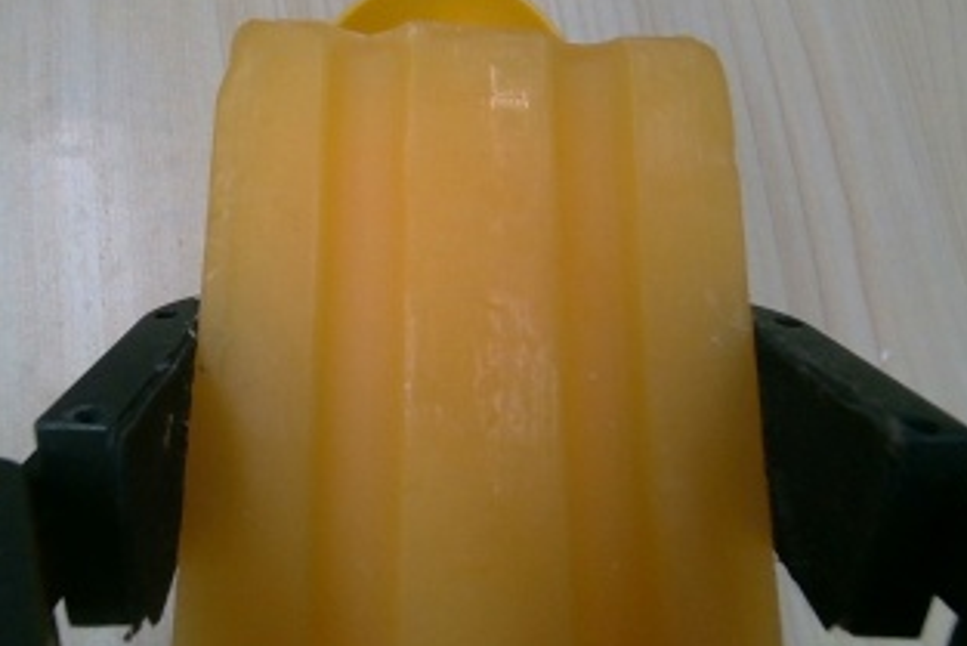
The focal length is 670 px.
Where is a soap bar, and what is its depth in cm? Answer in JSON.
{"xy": [474, 483], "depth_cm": 7.4}
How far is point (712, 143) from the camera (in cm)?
8.5
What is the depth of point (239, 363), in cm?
7.8
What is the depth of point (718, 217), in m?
0.082
